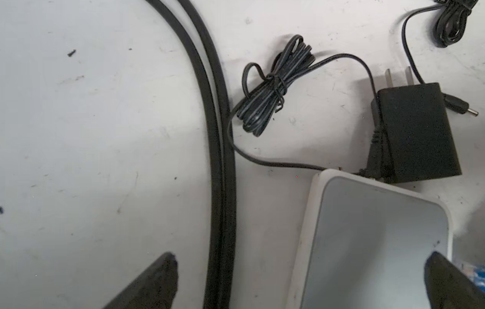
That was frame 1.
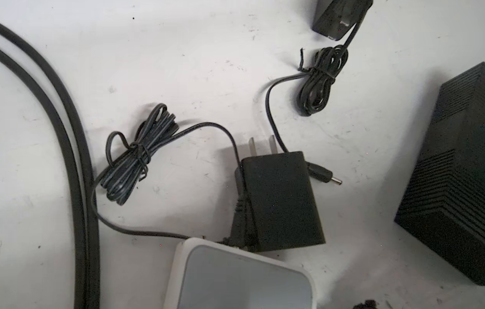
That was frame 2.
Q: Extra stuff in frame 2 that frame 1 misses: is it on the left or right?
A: Right.
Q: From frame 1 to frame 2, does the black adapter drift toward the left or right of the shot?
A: Left.
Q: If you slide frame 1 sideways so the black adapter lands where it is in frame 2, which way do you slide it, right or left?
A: Left.
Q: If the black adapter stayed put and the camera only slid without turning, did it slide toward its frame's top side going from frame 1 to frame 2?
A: Yes.
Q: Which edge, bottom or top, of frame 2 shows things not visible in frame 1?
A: Top.
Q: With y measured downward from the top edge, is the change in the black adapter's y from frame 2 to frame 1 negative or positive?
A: Negative.
